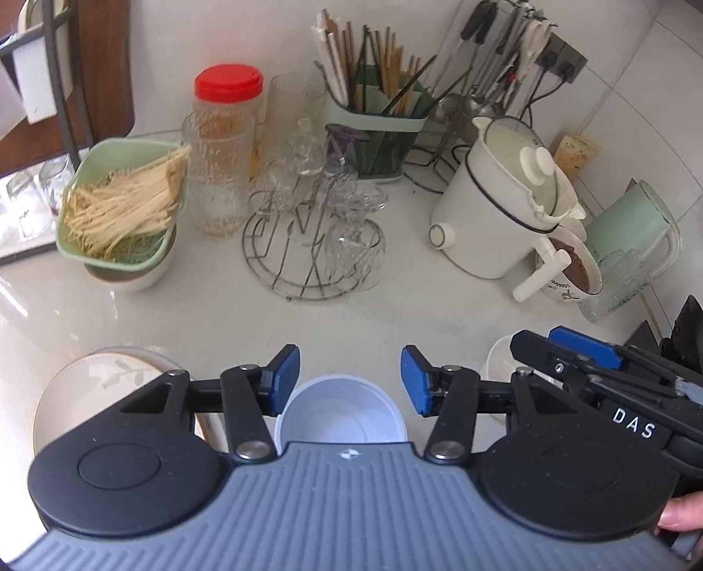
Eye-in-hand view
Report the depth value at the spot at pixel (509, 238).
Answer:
It's about 0.408 m away.
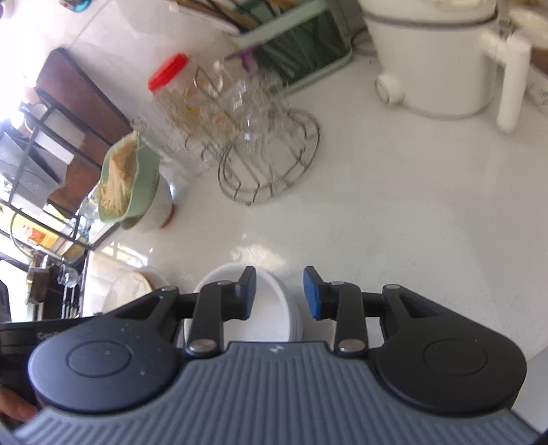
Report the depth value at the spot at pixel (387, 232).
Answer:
It's about 0.234 m away.
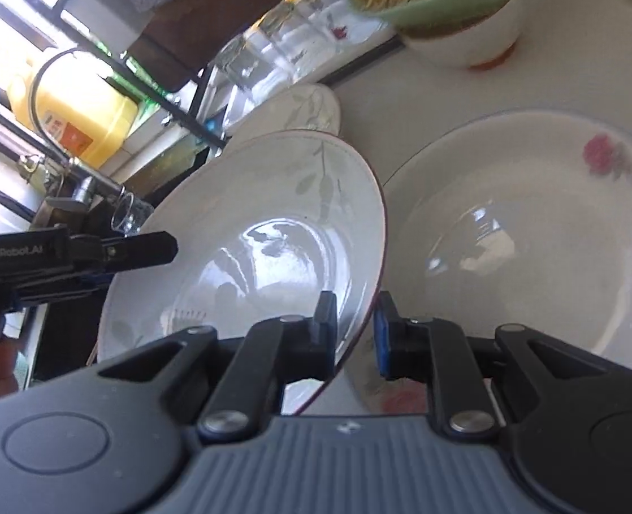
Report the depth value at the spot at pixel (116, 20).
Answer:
It's about 0.357 m away.
